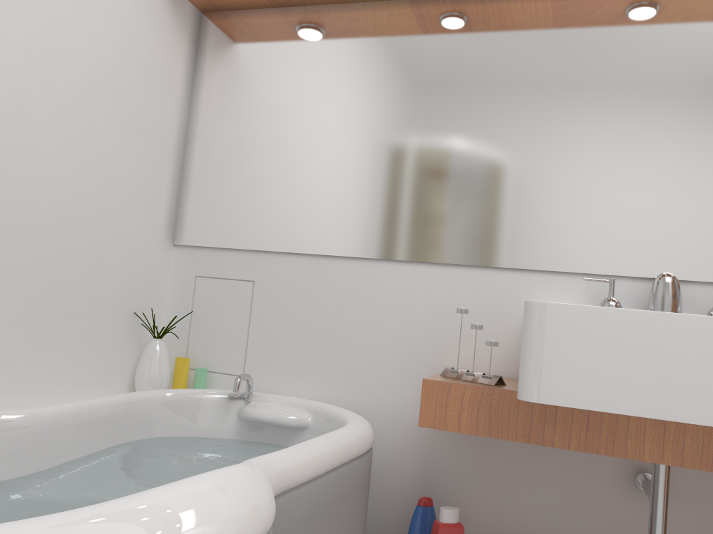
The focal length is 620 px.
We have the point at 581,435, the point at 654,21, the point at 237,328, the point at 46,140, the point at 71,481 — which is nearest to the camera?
the point at 71,481

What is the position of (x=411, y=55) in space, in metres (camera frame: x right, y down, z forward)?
(0.18, -0.70, 2.06)

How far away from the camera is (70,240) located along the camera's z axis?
1788 mm

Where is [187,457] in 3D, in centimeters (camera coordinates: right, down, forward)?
(-45, 50, 164)

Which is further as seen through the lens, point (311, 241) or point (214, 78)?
point (214, 78)

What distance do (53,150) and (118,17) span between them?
504 mm

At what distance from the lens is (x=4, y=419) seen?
1311 millimetres

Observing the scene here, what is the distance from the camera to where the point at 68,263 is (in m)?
1.79

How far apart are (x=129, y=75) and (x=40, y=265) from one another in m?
0.68

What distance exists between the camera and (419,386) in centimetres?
194

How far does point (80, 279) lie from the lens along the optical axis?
72.2 inches

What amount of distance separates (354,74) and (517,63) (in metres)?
0.54

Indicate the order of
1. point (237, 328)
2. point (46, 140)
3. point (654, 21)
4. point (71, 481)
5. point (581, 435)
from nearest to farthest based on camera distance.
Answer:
point (71, 481)
point (581, 435)
point (46, 140)
point (654, 21)
point (237, 328)

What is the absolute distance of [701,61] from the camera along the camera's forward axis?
1785 millimetres

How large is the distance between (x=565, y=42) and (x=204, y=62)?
1.27m

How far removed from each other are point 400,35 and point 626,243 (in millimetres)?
997

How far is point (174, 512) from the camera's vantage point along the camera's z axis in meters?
0.61

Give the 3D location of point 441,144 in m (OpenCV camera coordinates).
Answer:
(0.27, -0.40, 1.99)

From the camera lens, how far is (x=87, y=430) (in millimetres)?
1548

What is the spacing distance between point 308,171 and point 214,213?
38cm

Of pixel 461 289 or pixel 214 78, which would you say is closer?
pixel 461 289

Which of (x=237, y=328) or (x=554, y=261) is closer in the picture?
(x=554, y=261)

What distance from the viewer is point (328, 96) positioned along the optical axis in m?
2.13
